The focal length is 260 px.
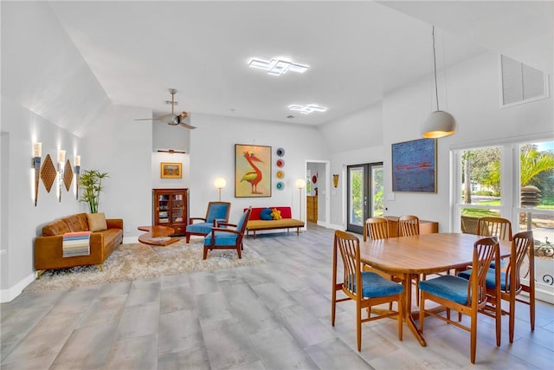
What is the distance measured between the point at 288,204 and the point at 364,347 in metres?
5.88

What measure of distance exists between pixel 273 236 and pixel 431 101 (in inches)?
192

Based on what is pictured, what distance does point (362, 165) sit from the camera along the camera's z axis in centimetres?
760

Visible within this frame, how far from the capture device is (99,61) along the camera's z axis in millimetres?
3938

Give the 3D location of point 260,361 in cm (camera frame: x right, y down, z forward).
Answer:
(-13, 140, 205)

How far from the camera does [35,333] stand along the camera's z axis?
2.45 metres

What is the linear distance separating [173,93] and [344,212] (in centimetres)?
578

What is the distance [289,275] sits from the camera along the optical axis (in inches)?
159

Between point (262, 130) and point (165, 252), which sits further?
point (262, 130)

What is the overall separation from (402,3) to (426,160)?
3520mm

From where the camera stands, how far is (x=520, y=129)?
131 inches

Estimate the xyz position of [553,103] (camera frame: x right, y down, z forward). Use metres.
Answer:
(3.27, -0.96, 3.06)

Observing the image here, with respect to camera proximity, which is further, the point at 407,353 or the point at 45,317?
the point at 45,317

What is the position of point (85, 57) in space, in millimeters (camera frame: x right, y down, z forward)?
(-2803, -1860, 3793)

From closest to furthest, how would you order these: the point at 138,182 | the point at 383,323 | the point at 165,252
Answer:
the point at 383,323
the point at 165,252
the point at 138,182

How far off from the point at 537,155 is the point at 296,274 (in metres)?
3.58

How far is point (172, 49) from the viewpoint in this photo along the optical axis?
142 inches

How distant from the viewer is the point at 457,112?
13.3 ft

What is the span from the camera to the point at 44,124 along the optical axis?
13.4 feet

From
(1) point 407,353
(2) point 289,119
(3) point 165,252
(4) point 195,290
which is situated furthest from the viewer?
(2) point 289,119

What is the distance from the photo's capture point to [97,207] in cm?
596

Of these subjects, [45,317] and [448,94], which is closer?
[45,317]

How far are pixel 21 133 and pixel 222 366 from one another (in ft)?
12.8
